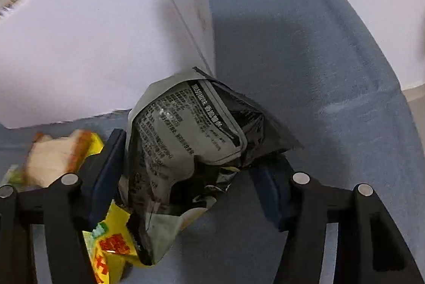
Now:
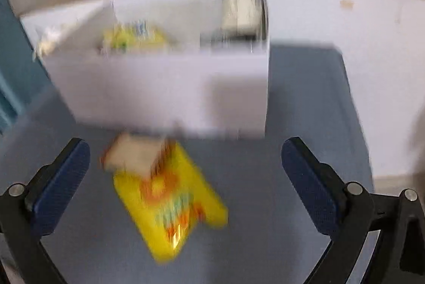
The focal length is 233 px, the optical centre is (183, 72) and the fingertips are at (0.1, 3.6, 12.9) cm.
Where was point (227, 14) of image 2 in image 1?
out of view
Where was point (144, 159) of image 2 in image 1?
[63, 158]
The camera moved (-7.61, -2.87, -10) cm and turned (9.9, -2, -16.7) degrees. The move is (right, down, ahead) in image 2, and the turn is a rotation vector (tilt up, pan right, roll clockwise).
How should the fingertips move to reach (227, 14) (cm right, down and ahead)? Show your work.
In image 1: out of view, so can't triangulate
Depth ≈ 32.3 cm
Right of the camera ≈ 6.4 cm
Down from the camera ≈ -8.4 cm
Offset = (right, down, depth) − fingertips = (6.4, -8.4, 32.3) − (0.1, 3.6, 12.9) = (6.3, -12.0, 19.4) cm
If I closed now, would that point be between the fingertips? no
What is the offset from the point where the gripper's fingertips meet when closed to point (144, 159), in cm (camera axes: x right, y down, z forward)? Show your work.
In image 1: (63, 158)
Lens distortion: too large to triangulate
Depth ≈ 24.2 cm
Right of the camera ≈ -4.3 cm
Down from the camera ≈ 9.5 cm
Offset = (right, down, depth) − fingertips = (-4.3, 9.5, 24.2) − (0.1, 3.6, 12.9) = (-4.4, 5.9, 11.3) cm
If I closed now, would that point be between the fingertips? no
